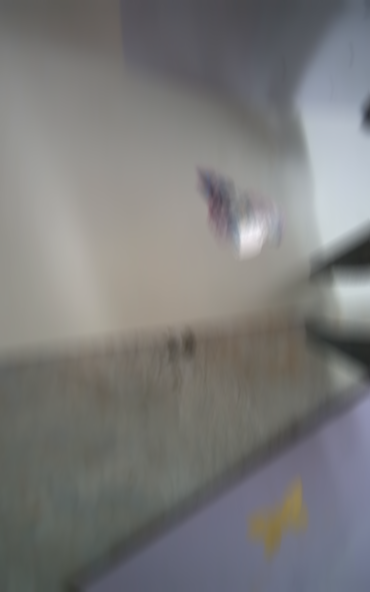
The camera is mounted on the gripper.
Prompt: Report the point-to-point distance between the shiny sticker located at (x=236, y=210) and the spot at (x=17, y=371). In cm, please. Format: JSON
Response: {"value_cm": 9.5}

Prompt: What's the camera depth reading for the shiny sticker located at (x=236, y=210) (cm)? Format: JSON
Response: {"value_cm": 8.7}

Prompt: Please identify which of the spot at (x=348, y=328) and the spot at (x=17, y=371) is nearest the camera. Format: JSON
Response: {"value": "spot at (x=17, y=371)"}

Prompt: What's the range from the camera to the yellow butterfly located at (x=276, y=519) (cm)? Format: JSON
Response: {"value_cm": 8.2}

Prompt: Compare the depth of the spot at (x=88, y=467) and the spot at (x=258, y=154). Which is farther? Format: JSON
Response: {"value": "spot at (x=258, y=154)"}

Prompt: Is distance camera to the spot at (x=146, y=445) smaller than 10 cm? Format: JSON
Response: {"value": true}

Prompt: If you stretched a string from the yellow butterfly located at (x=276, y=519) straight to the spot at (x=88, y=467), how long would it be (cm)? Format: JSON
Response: {"value_cm": 7.2}

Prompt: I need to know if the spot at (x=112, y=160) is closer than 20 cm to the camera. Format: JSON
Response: {"value": true}

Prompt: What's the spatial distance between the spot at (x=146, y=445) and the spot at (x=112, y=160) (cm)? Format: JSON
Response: {"value_cm": 10.2}

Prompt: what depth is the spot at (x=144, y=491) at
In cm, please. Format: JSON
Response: {"value_cm": 7.2}

